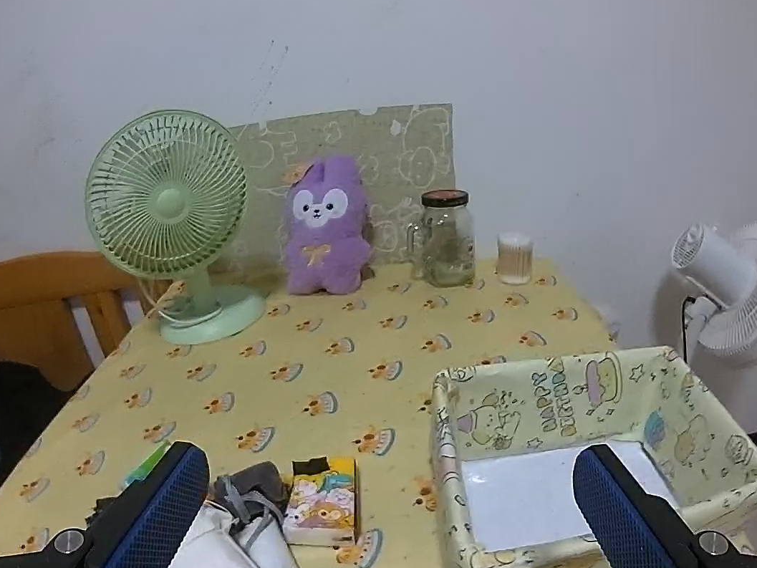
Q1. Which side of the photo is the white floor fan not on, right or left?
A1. Left

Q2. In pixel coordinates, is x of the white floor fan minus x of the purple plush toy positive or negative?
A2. Positive

